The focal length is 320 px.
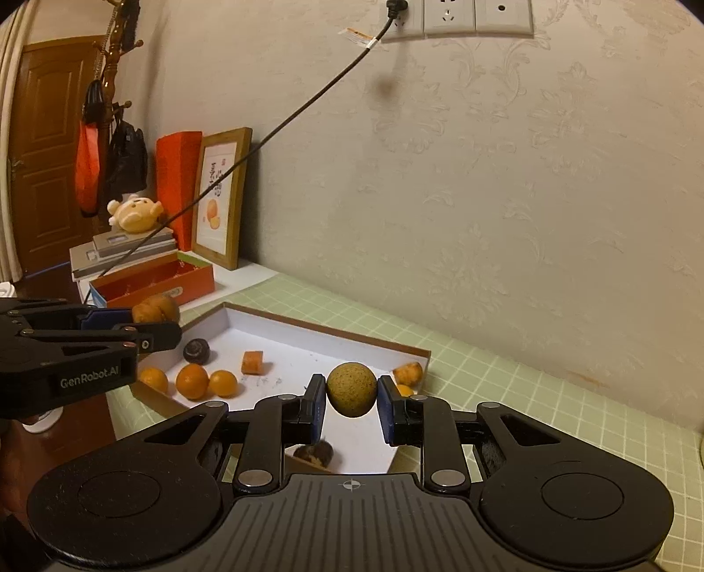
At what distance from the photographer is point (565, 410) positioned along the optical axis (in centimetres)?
35.4

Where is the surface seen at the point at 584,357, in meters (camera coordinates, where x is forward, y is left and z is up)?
(0.402, -0.350, -0.080)

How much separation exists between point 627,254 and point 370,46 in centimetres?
48.3

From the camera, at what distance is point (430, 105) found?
0.437 metres

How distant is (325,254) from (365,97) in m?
0.326

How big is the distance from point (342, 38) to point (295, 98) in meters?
0.172

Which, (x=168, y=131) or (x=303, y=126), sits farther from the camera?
(x=168, y=131)

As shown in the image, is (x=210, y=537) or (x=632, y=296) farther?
(x=632, y=296)

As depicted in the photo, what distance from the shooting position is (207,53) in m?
0.742

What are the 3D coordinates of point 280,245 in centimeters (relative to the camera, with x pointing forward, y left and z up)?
(76.0, 16.8, 13.9)

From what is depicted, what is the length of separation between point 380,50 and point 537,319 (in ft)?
1.698

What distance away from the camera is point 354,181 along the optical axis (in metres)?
0.576

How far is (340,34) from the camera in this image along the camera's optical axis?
47.4 cm

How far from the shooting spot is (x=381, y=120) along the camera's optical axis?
0.498 metres

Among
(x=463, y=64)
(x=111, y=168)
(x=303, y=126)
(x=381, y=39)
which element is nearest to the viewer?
(x=463, y=64)

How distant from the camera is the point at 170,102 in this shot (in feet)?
3.171

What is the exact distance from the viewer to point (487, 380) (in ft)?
1.370

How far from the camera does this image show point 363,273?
63.0 cm

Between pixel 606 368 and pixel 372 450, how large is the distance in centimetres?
37.1

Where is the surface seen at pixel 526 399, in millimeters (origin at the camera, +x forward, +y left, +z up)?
(379, -232, -126)

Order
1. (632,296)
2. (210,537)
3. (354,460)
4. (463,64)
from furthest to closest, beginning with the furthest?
1. (463,64)
2. (632,296)
3. (354,460)
4. (210,537)

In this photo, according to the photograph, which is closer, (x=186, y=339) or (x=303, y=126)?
(x=186, y=339)

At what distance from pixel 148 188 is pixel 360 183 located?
114.5 centimetres
